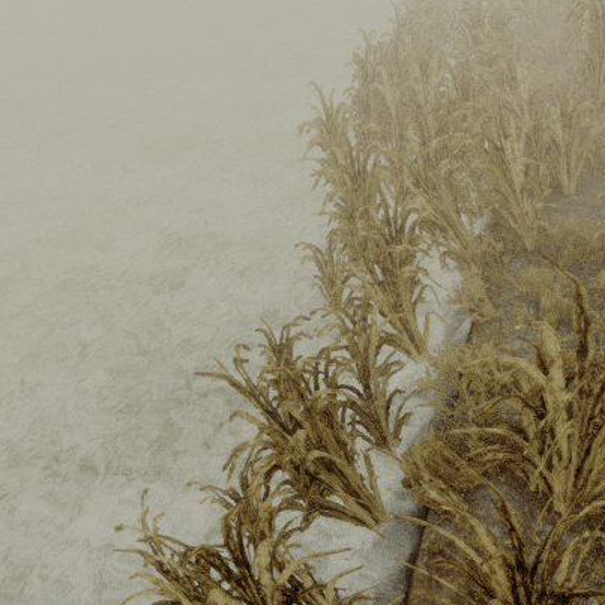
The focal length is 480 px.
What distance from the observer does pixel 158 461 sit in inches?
187

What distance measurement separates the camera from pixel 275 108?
11883 mm

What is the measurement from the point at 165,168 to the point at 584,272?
839 centimetres

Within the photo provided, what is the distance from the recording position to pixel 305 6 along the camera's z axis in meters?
21.2

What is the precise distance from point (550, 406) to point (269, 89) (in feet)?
41.2

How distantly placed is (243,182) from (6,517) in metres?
6.55

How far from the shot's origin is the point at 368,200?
18.5 ft

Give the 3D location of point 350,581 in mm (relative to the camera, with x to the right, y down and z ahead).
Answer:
(330, 2018, 3662)

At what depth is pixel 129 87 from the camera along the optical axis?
1677 cm

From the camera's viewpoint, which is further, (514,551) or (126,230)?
(126,230)

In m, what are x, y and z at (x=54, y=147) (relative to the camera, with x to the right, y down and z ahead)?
(-7.24, -4.53, 13.19)

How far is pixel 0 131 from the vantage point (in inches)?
623

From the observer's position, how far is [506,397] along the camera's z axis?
2.77 m

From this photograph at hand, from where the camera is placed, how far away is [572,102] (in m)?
5.60

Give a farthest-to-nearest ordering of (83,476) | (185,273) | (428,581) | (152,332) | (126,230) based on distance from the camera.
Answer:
(126,230) → (185,273) → (152,332) → (83,476) → (428,581)

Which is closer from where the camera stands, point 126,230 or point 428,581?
point 428,581

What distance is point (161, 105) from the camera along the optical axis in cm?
1419

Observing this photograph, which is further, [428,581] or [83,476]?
[83,476]

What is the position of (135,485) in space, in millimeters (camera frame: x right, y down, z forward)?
(-1618, 1747, 4603)

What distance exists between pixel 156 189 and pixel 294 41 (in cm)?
1048

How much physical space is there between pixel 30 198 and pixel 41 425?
7.33m

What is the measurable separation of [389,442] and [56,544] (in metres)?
3.12

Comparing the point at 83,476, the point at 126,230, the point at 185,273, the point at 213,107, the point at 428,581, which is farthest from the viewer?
the point at 213,107
